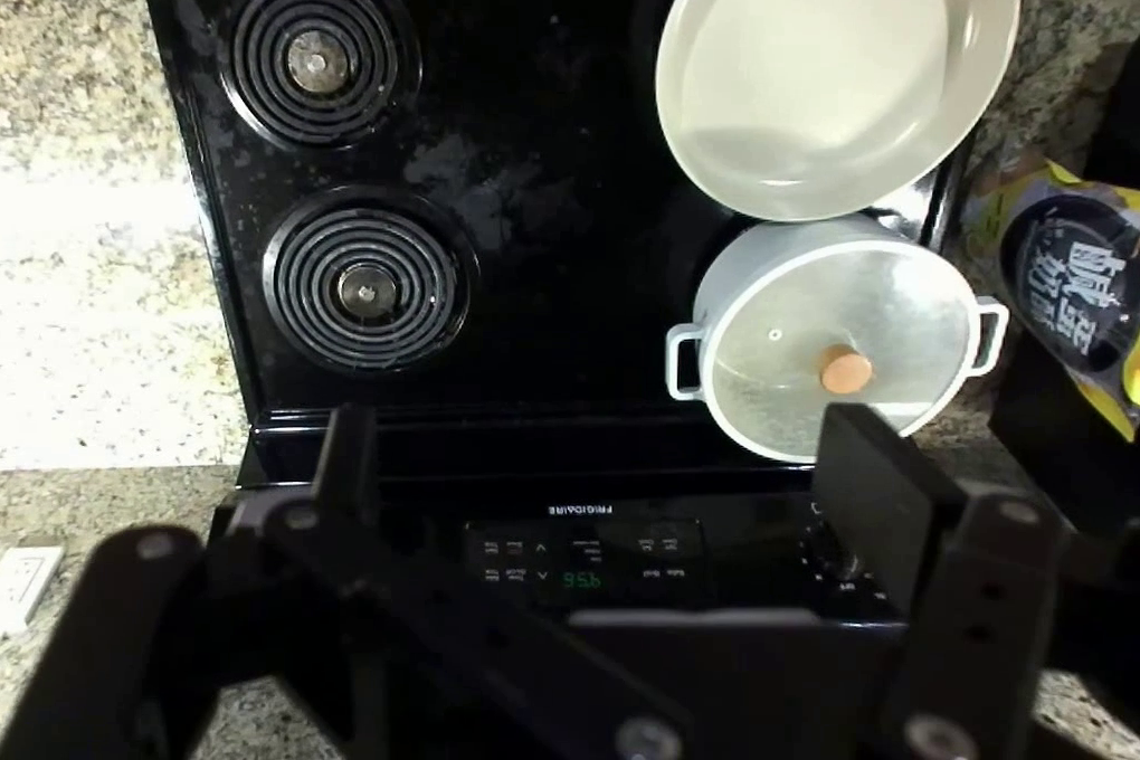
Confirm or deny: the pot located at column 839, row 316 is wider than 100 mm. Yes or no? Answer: Yes.
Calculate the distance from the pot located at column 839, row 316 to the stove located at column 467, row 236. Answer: Approximately 328 mm.
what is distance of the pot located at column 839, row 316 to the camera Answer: Approximately 706 mm.
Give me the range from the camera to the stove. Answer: Approximately 723 mm.
